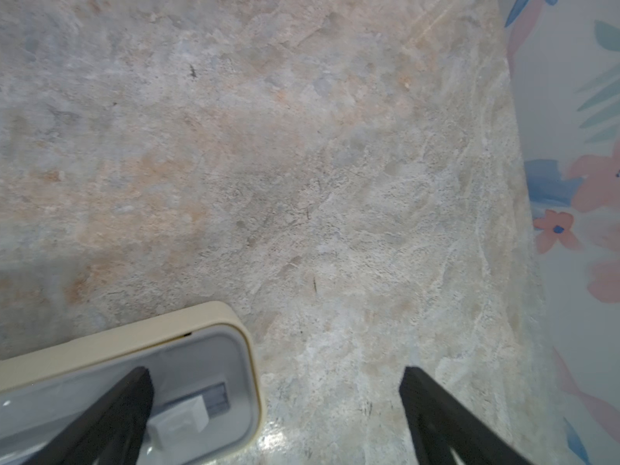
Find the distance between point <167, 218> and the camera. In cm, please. 15.9cm
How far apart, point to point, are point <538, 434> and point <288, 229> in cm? 30.2cm
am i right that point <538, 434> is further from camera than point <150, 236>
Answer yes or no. yes
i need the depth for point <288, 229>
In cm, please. 19.1cm
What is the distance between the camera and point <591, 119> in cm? 28.8cm
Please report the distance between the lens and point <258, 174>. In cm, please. 18.5cm
